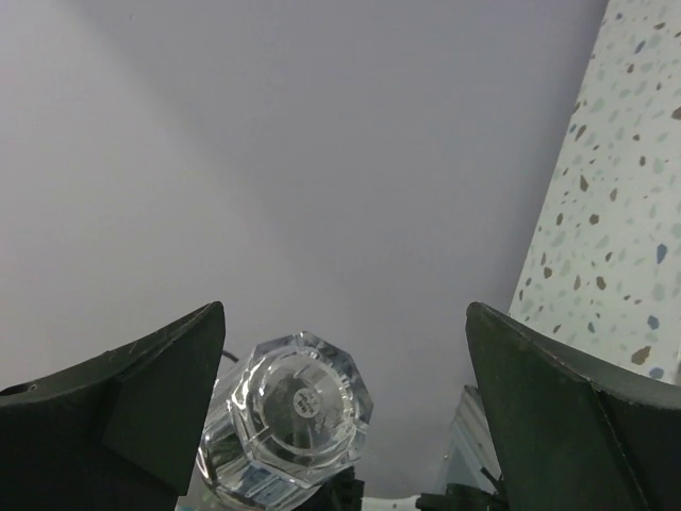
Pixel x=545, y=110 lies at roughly 68.5 centimetres from the camera.
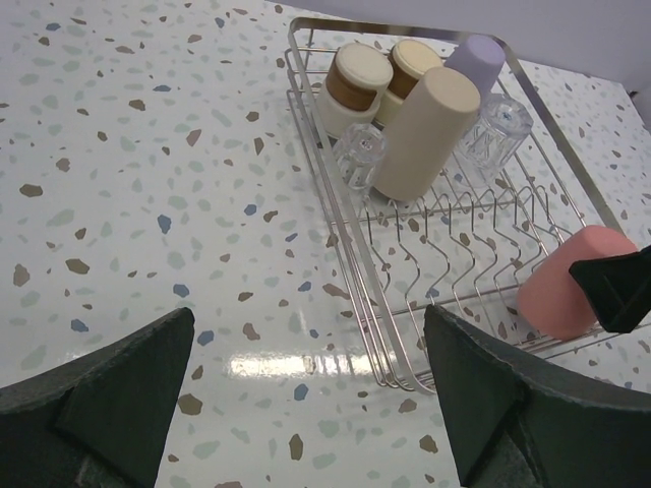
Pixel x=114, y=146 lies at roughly 41.8 centimetres from the camera.
